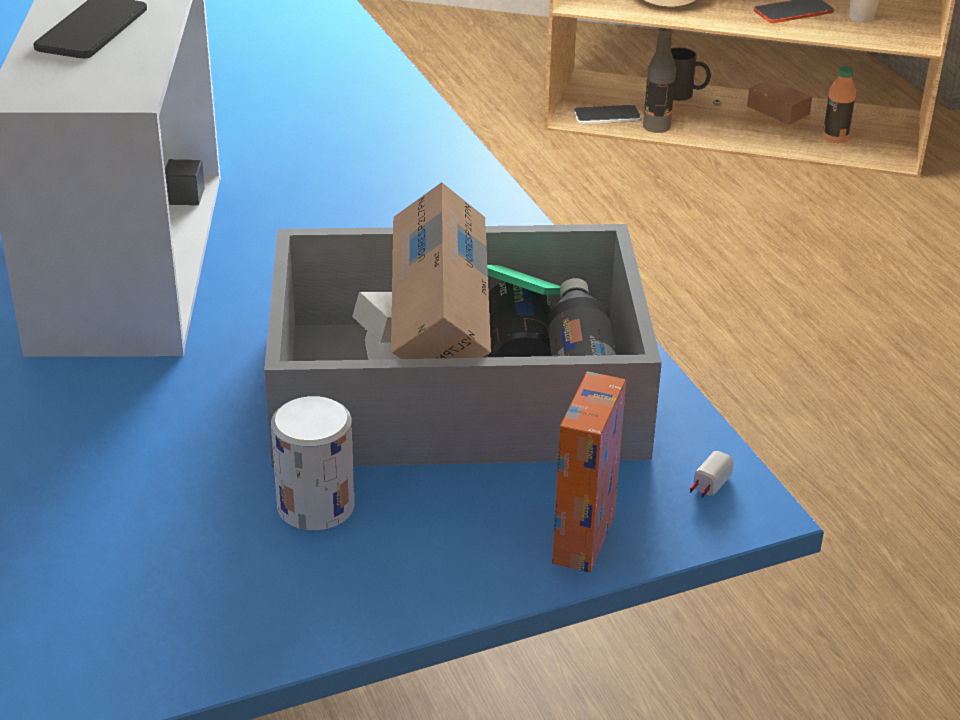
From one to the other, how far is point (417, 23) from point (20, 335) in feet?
7.812

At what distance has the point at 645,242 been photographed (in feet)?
10.273

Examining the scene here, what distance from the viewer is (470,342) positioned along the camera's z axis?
1.552 m

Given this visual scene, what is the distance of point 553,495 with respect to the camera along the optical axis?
1575 mm

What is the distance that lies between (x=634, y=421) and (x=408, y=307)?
24.9 centimetres

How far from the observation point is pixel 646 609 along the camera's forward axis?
2311mm

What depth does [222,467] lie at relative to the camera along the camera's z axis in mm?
1602

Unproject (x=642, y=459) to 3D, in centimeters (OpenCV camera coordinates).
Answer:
(16.3, 10.0, 162.2)

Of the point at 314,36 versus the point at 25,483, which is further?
the point at 314,36

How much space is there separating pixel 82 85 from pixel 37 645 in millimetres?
574

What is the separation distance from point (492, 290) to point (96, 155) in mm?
440

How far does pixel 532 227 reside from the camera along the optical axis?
1.755 metres

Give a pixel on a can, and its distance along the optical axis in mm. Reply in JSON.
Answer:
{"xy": [313, 463], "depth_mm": 1474}

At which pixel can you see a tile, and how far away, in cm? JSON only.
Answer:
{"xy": [523, 280], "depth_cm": 166.5}

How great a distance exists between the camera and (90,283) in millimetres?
1697

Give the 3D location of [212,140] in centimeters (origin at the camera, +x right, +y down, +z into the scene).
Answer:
(-33.6, -27.6, 203.1)

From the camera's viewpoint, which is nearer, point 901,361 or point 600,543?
point 600,543

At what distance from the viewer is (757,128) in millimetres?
3513

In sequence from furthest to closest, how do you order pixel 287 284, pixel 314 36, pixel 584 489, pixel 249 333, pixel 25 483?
pixel 314 36 → pixel 249 333 → pixel 287 284 → pixel 25 483 → pixel 584 489
